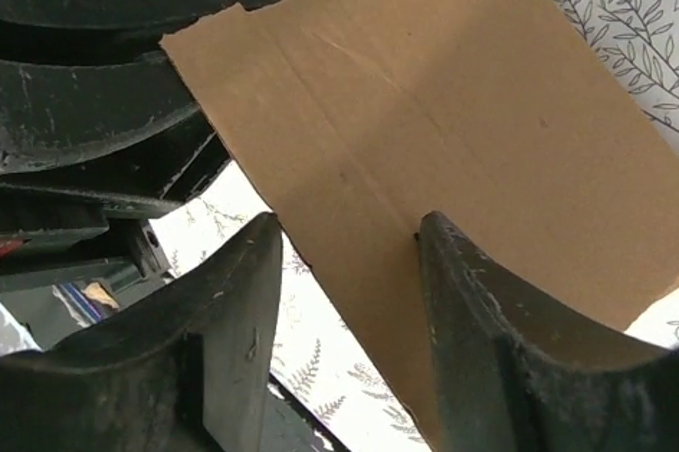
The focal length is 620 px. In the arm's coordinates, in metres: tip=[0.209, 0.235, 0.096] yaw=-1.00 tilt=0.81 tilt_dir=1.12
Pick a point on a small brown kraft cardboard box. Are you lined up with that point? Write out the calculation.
Small brown kraft cardboard box: at (409, 94)
Spot straight below the gripper: (350, 221)
Offset right in the image ≈ 0.003 m
Offset up in the image ≈ 0.027 m
Image right, in the arm's axes = (cos(yaw), sin(yaw)) = (cos(-1.00), sin(-1.00)) = (0.540, -0.841)
Image up, in the arm's axes = (-sin(yaw), cos(yaw)) = (0.841, 0.540)
Move = offset right * image right + offset up * image up = 0.003 * (0.540, -0.841) + 0.027 * (0.841, 0.540) = (0.024, 0.012) m
Target = tip + move = (0.209, 0.235) + (0.024, 0.012) = (0.233, 0.247) m
Distance to move = sqrt(0.024^2 + 0.012^2) = 0.027 m
Lined up (within 0.02 m)? 0.027 >= 0.02, so no
